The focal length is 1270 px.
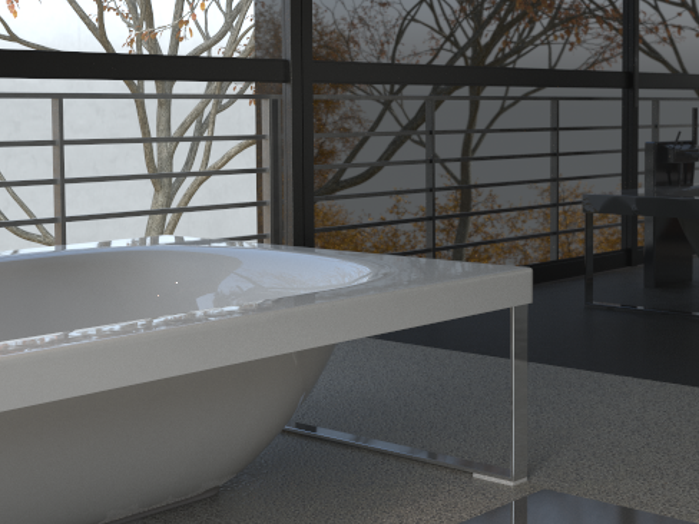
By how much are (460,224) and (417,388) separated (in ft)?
2.59

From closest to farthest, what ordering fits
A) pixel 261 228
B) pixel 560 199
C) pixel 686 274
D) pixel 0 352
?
pixel 0 352
pixel 686 274
pixel 560 199
pixel 261 228

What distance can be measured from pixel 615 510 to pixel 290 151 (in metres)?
2.58

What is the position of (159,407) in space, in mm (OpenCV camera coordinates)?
(-367, 281, 2477)

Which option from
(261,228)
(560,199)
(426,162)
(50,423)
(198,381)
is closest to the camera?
(50,423)

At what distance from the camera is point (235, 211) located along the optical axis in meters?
6.86

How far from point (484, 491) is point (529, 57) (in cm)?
186

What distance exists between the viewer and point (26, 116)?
18.8 ft

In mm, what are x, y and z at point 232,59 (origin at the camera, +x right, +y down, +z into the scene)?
(-443, -769, 4786)

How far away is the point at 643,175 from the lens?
4055mm

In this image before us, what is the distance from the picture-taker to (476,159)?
4.50 meters

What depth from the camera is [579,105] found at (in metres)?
4.19

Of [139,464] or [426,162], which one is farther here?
[426,162]

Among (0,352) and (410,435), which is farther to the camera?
(410,435)

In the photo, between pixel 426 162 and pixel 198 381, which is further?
pixel 426 162

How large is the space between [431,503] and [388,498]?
100mm

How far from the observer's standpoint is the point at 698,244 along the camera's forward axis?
395 centimetres

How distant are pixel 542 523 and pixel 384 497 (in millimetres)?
379

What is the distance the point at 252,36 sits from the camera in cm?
2083

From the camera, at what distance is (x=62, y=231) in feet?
24.6

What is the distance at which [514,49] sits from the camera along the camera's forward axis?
4340 millimetres

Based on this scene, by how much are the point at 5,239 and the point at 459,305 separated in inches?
134

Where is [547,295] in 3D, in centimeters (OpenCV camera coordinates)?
(68, 11, 435)
